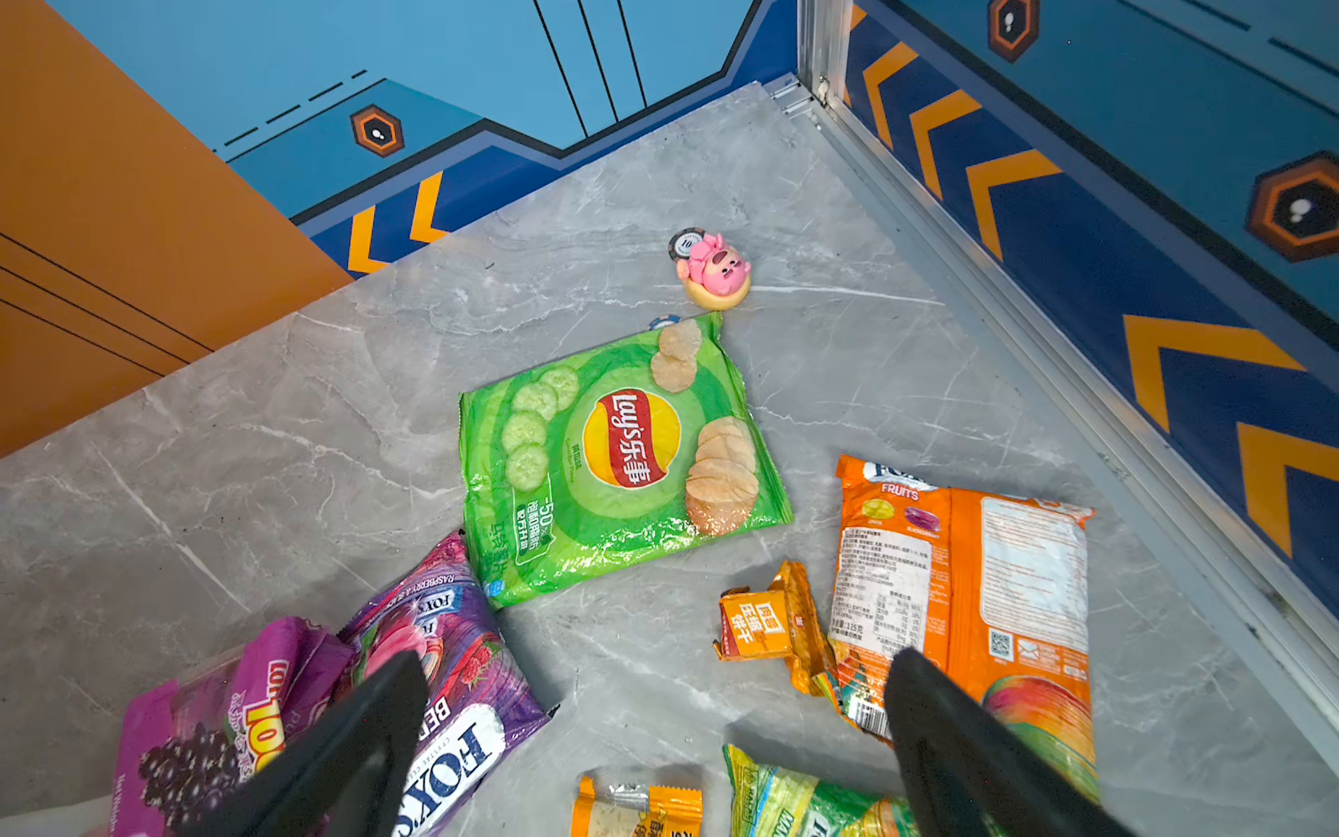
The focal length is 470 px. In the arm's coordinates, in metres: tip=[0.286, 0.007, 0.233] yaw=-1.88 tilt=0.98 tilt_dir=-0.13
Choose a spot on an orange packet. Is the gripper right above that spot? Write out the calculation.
Orange packet: at (639, 812)
Spot straight below the gripper: (747, 670)
Offset right in the image ≈ -0.065 m
Offset up in the image ≈ -0.065 m
Image right, in the arm's axes = (cos(yaw), sin(yaw)) = (cos(-1.88), sin(-1.88)) = (-0.304, -0.953)
Image up, in the arm's axes = (-sin(yaw), cos(yaw)) = (0.953, -0.304)
Move = offset right × image right + offset up × image up = -0.065 × (-0.304, -0.953) + (-0.065) × (0.953, -0.304) = (-0.042, 0.082) m
Goal = tip + move = (0.286, 0.007) + (-0.042, 0.082) = (0.244, 0.089) m
Distance to move = √((-0.042)² + 0.082²) = 0.092 m
Lined up (within 0.02 m)? 0.092 ≥ 0.02, so no
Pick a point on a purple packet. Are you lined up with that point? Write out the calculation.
Purple packet: at (429, 617)
Spot straight below the gripper: (747, 670)
Offset right in the image ≈ -0.205 m
Offset up in the image ≈ 0.032 m
Image right, in the arm's axes = (cos(yaw), sin(yaw)) = (cos(-1.88), sin(-1.88)) = (-0.304, -0.953)
Image up, in the arm's axes = (-sin(yaw), cos(yaw)) = (0.953, -0.304)
Move = offset right × image right + offset up × image up = -0.205 × (-0.304, -0.953) + 0.032 × (0.953, -0.304) = (0.093, 0.186) m
Goal = tip + move = (0.286, 0.007) + (0.093, 0.186) = (0.379, 0.193) m
Distance to move = √(0.093² + 0.186²) = 0.208 m
Lined up (within 0.02 m)? 0.208 ≥ 0.02, so no
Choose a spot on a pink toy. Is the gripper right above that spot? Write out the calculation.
Pink toy: at (713, 271)
Spot straight below the gripper: (747, 670)
Offset right in the image ≈ 0.004 m
Offset up in the image ≈ 0.267 m
Image right, in the arm's axes = (cos(yaw), sin(yaw)) = (cos(-1.88), sin(-1.88)) = (-0.304, -0.953)
Image up, in the arm's axes = (-sin(yaw), cos(yaw)) = (0.953, -0.304)
Move = offset right × image right + offset up × image up = 0.004 × (-0.304, -0.953) + 0.267 × (0.953, -0.304) = (0.253, -0.085) m
Goal = tip + move = (0.286, 0.007) + (0.253, -0.085) = (0.539, -0.078) m
Distance to move = √(0.253² + (-0.085)²) = 0.267 m
Lined up (within 0.02 m)? 0.267 ≥ 0.02, so no
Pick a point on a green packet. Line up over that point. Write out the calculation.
Green packet: at (616, 460)
Spot straight below the gripper: (747, 670)
Offset right in the image ≈ -0.081 m
Offset up in the image ≈ 0.129 m
Image right, in the arm's axes = (cos(yaw), sin(yaw)) = (cos(-1.88), sin(-1.88)) = (-0.304, -0.953)
Image up, in the arm's axes = (-sin(yaw), cos(yaw)) = (0.953, -0.304)
Move = offset right × image right + offset up × image up = -0.081 × (-0.304, -0.953) + 0.129 × (0.953, -0.304) = (0.148, 0.038) m
Goal = tip + move = (0.286, 0.007) + (0.148, 0.038) = (0.434, 0.045) m
Distance to move = √(0.148² + 0.038²) = 0.153 m
Lined up to begin with (within 0.02 m)? 0.153 ≥ 0.02, so no
